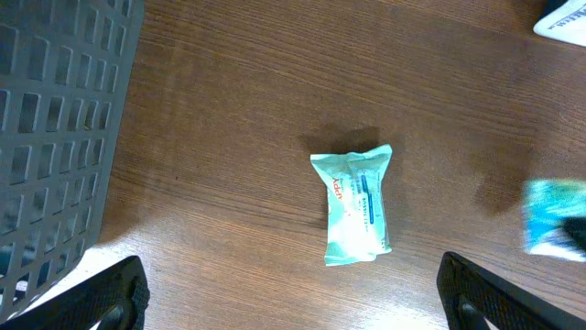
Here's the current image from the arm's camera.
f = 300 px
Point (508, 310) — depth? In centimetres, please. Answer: About 6.5 cm
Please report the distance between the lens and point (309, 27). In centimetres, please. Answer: About 32.8 cm
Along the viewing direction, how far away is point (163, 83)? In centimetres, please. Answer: About 34.0 cm
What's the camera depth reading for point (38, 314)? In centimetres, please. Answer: About 6.2 cm
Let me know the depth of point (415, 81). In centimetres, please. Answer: About 32.9 cm
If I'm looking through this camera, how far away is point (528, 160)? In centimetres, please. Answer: About 33.3 cm
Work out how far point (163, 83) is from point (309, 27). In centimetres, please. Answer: About 17.7 cm
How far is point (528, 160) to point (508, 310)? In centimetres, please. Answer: About 34.8 cm
